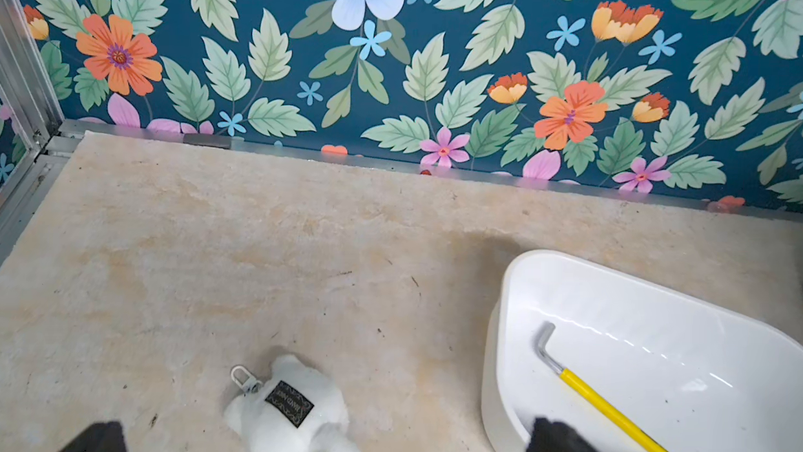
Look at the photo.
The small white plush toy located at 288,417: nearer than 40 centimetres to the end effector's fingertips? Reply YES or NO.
YES
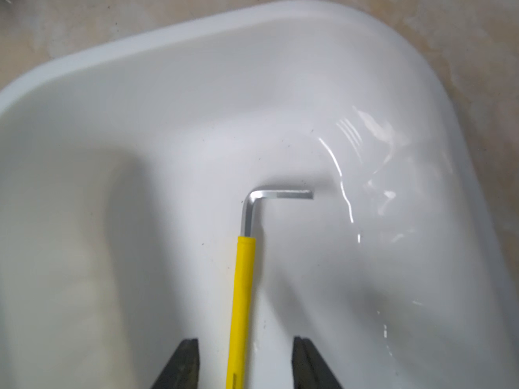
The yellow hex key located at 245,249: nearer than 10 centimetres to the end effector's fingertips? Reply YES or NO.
YES
